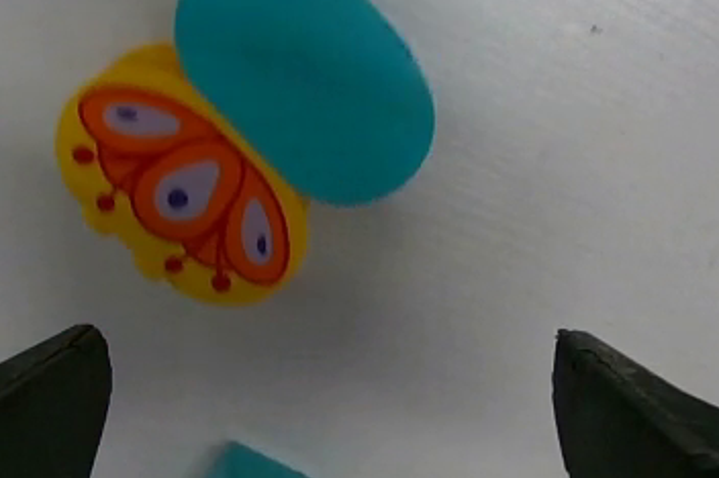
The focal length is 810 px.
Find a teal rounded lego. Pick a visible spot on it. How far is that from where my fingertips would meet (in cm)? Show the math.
Where the fingertips would meet: at (327, 347), depth ≈ 14.9 cm
Teal rounded lego: at (282, 43), depth ≈ 16.7 cm
Forward = object depth − fingertip depth = 16.7 − 14.9 = 1.8 cm
Right of the fingertips ≈ -1.0 cm
Down from the fingertips ≈ -6.1 cm
Total distance = √(forward² + right² + down²) = √(1.8² + (-1.0)² + (-6.1)²) = 6.4 cm
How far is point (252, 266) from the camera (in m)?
0.19
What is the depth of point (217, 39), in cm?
16.7
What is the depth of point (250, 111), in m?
0.17
